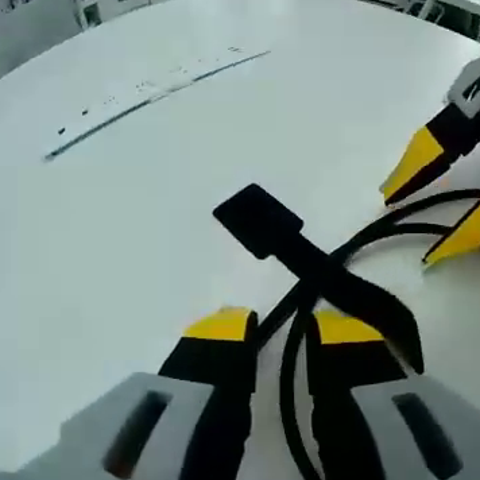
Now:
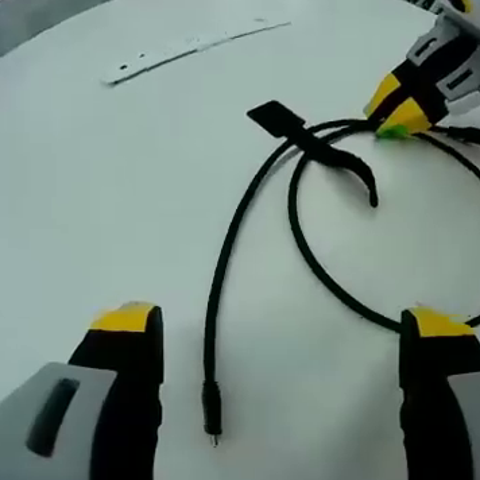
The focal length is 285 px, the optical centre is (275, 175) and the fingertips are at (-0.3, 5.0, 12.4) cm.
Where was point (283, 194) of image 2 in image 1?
[274, 371]
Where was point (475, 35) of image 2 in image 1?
out of view
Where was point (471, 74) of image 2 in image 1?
out of view
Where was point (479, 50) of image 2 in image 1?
out of view
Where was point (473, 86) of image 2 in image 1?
out of view
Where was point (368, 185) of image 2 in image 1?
[410, 343]
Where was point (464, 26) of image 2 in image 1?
out of view
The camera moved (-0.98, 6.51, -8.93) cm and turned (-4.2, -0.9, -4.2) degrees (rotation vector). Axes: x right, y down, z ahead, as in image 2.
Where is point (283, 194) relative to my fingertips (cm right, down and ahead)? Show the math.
Match in image 1: (274, 371)
Lens distortion: too large to triangulate
Depth ≈ 20.1 cm
Right of the camera = (x − centre x) × depth / focal length = (283 − 275) × 20.1 / 285 = 0.6 cm
Down from the camera = (y − centre y) × depth / focal length = (194 − 175) × 20.1 / 285 = 1.3 cm
Offset = (right, down, depth) − fingertips = (0.6, 1.3, 20.1) − (-0.3, 5.0, 12.4) = (0.9, -3.7, 7.7) cm
Between the fingers? no
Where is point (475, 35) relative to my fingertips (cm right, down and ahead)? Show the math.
Match in image 1: out of view, so can't triangulate
Depth ≈ 16.4 cm
Right of the camera ≈ 15.8 cm
Down from the camera ≈ -11.0 cm
Offset = (right, down, depth) − fingertips = (15.8, -11.0, 16.4) − (-0.3, 5.0, 12.4) = (16.1, -16.0, 4.0) cm
Between the fingers? no
